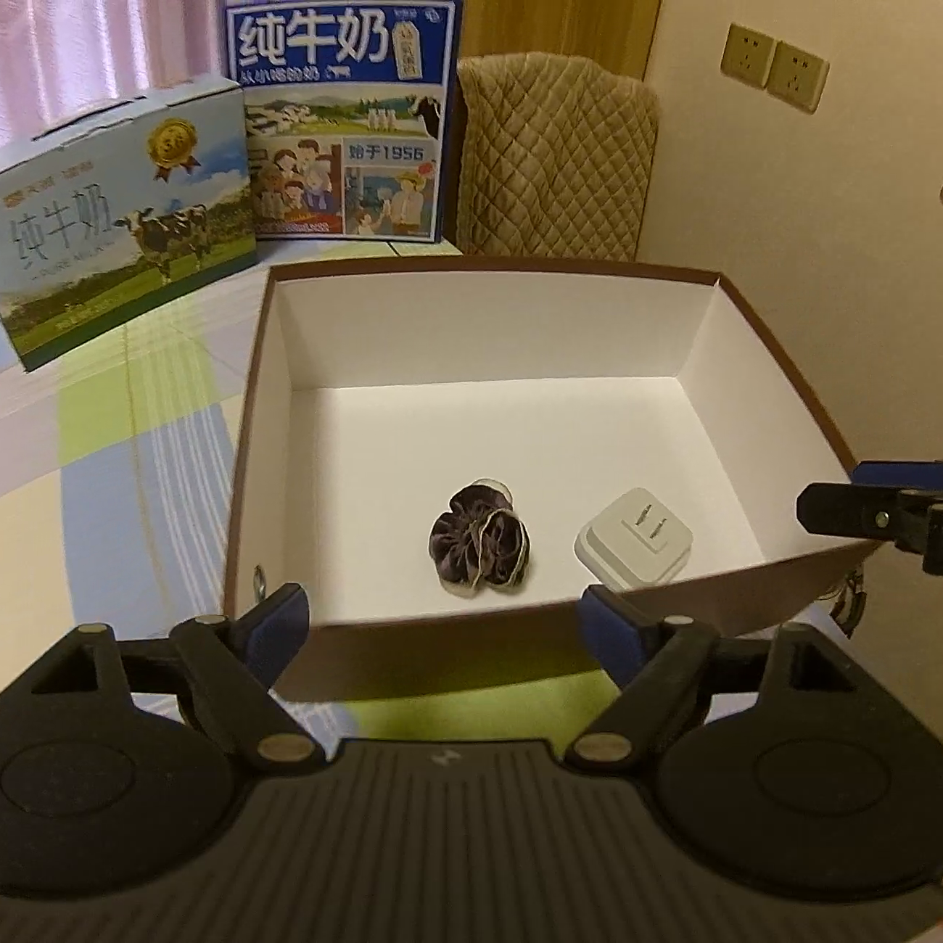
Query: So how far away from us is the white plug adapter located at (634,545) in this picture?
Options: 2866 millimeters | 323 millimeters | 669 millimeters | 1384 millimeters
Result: 323 millimeters
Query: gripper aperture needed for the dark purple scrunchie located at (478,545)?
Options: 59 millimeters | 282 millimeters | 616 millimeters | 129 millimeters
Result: 59 millimeters
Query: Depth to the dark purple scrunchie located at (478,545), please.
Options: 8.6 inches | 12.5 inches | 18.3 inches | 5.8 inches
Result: 12.5 inches
